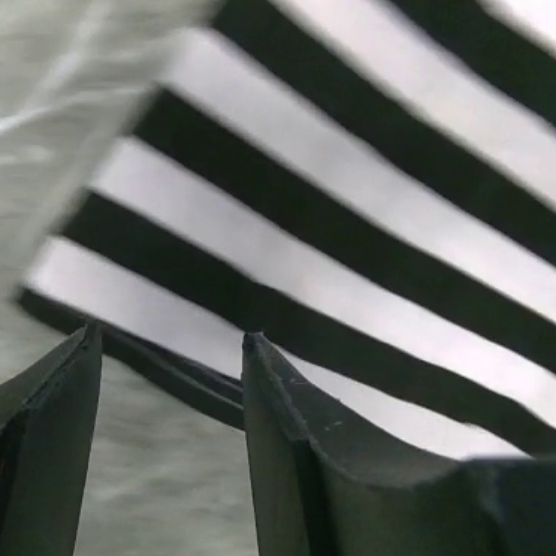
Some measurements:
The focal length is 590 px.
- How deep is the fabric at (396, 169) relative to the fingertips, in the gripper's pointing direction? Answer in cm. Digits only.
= 7.9
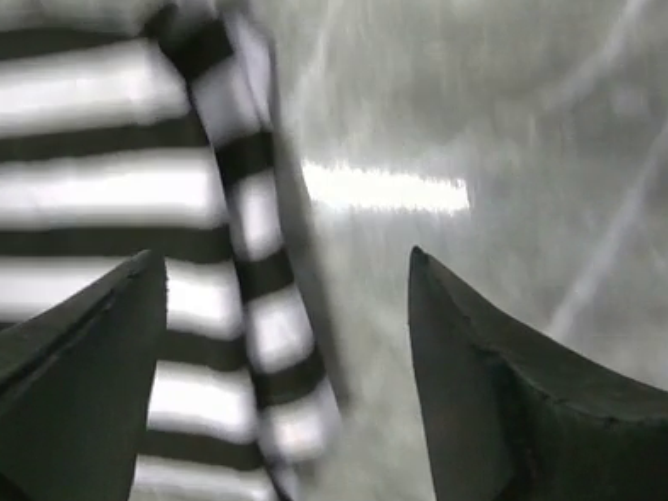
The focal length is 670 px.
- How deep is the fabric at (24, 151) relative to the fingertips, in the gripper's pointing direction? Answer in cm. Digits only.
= 7.6
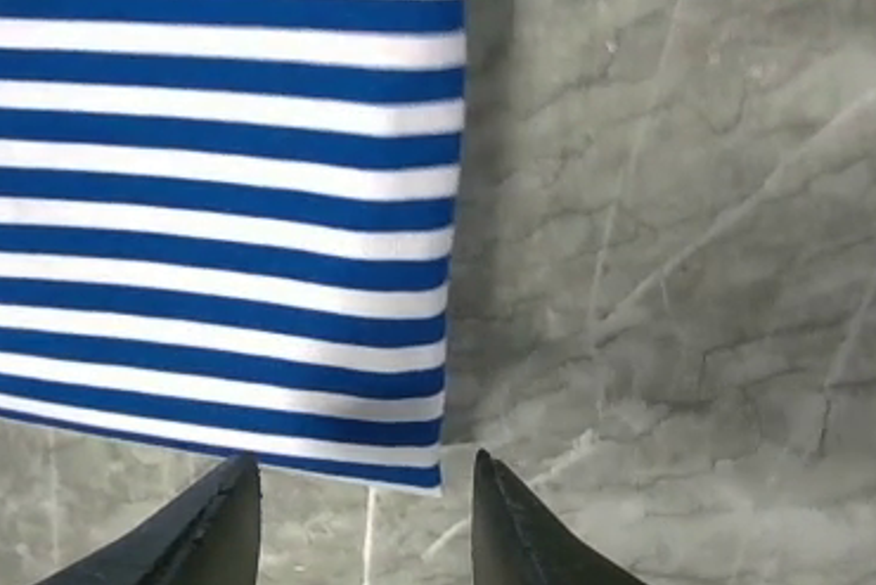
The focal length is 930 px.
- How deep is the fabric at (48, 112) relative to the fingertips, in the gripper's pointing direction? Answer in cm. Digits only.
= 4.9
